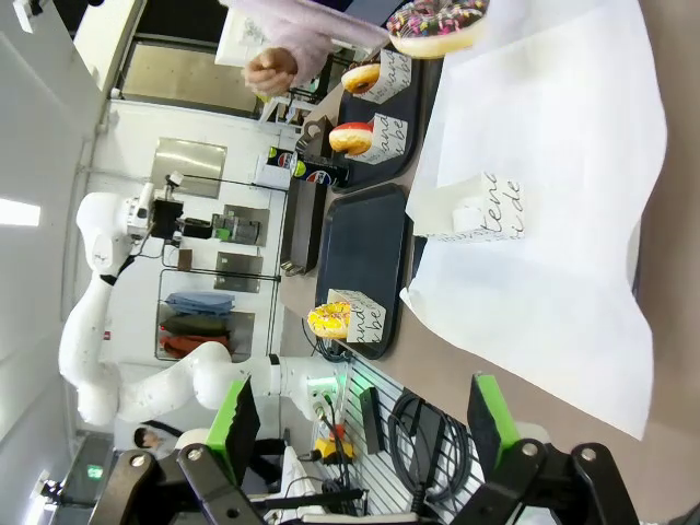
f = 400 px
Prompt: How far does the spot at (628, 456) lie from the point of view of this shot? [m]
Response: 0.212 meters

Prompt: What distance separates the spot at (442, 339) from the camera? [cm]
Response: 43.2 centimeters

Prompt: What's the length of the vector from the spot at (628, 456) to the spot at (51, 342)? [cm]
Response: 355.9 centimeters

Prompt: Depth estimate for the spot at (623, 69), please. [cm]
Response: 21.8 centimeters

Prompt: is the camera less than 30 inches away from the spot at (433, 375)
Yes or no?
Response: yes

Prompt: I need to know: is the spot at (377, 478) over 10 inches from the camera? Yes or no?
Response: yes

